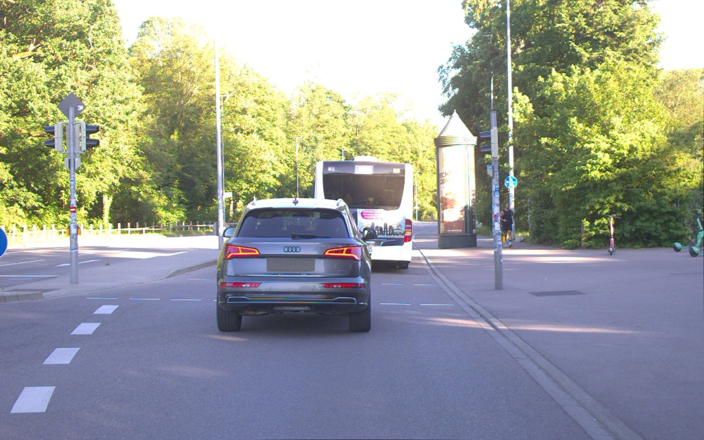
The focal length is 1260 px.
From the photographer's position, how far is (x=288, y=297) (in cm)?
1409

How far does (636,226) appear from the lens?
1673 inches

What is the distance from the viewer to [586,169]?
44724 mm

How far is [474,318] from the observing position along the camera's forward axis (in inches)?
668

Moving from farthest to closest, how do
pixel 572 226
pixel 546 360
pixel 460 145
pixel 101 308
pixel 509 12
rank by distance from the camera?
pixel 509 12 > pixel 460 145 > pixel 572 226 > pixel 101 308 > pixel 546 360

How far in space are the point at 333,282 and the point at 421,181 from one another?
17.3 metres

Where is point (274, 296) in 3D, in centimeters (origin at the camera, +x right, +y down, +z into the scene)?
(-85, 90, 1413)

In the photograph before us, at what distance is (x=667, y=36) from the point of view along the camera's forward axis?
191 feet

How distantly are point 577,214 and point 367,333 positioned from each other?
103 ft

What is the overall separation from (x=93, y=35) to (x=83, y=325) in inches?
2602

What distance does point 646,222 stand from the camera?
139ft

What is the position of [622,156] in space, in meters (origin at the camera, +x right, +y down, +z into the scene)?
(9.24, -1.98, 42.61)

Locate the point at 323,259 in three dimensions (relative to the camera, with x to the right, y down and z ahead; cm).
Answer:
(-30, 49, 1409)

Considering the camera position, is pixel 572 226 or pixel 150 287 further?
pixel 572 226

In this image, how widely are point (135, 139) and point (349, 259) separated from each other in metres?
62.0

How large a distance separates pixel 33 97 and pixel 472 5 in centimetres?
2605

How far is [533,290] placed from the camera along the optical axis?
22.1 m

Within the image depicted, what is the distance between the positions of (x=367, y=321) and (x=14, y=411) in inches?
246

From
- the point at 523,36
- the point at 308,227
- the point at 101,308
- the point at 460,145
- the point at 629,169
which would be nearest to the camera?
the point at 308,227

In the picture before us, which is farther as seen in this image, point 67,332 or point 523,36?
point 523,36

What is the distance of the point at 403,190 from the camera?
103ft

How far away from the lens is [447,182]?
164ft

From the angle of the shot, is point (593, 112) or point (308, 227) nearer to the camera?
point (308, 227)
